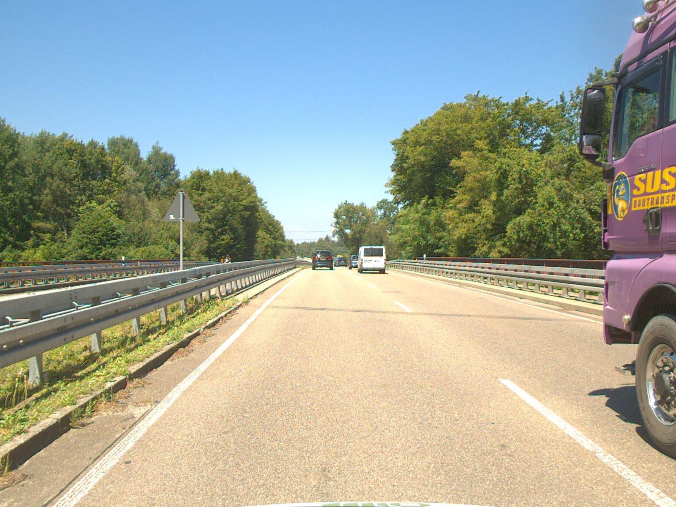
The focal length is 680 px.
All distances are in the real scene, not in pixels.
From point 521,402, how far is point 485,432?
1.20 metres

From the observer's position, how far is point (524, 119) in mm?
58226

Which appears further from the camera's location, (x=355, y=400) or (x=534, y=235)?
(x=534, y=235)

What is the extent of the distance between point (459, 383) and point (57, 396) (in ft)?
13.4

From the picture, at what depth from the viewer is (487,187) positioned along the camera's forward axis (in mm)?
56814

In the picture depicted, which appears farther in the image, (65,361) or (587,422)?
(65,361)

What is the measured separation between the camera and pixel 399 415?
20.1 feet

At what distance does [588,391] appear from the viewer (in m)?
7.08

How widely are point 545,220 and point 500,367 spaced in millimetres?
38046

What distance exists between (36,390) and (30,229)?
78.5 m

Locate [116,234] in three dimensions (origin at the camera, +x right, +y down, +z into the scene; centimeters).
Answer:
(-2429, -199, 7489)

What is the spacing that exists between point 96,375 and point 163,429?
2.06m

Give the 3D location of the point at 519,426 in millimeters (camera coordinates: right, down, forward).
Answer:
(1543, 1399, 5806)

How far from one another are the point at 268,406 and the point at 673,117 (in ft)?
13.8

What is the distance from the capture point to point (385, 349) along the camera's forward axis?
9868 mm

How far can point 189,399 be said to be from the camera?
6.68m

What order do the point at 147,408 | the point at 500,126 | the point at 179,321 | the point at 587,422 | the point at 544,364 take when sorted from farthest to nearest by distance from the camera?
the point at 500,126
the point at 179,321
the point at 544,364
the point at 147,408
the point at 587,422

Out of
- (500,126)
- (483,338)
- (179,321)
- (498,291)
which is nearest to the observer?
(483,338)

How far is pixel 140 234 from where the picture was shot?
2941 inches

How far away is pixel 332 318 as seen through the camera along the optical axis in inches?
550

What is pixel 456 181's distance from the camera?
59988 mm

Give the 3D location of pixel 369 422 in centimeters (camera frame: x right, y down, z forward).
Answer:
(27, 138, 585)

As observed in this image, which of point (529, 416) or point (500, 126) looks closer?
point (529, 416)
